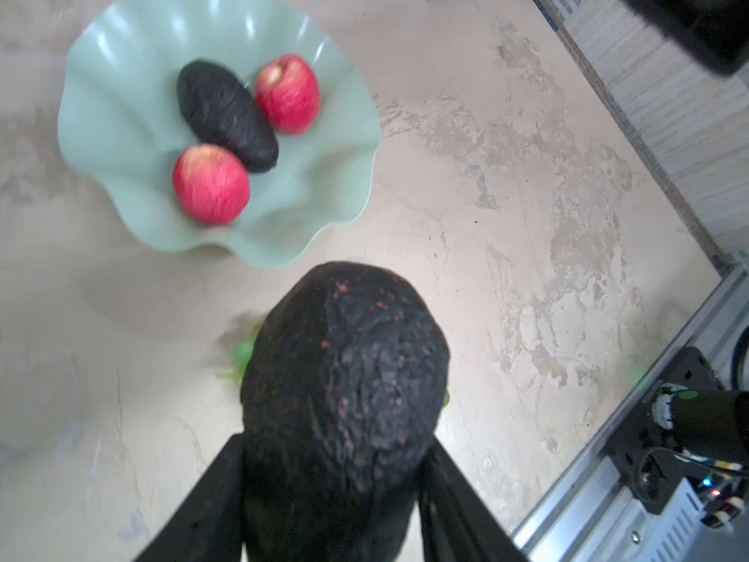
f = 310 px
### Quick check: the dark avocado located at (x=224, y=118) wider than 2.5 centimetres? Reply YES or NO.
YES

